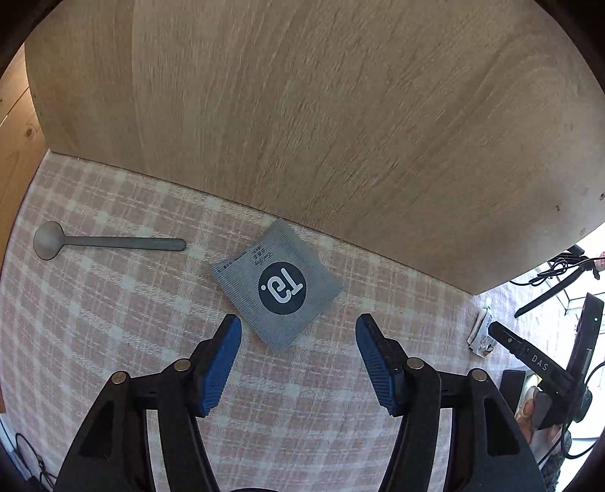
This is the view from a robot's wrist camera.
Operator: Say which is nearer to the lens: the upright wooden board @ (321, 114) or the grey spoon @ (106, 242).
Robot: the upright wooden board
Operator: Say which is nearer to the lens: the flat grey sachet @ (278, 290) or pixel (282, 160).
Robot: pixel (282, 160)
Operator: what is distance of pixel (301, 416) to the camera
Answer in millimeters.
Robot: 141 millimeters
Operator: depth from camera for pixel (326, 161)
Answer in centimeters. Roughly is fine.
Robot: 11 centimeters
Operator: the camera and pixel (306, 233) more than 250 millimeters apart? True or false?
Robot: false
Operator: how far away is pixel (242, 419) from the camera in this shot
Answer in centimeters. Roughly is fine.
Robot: 13 centimeters
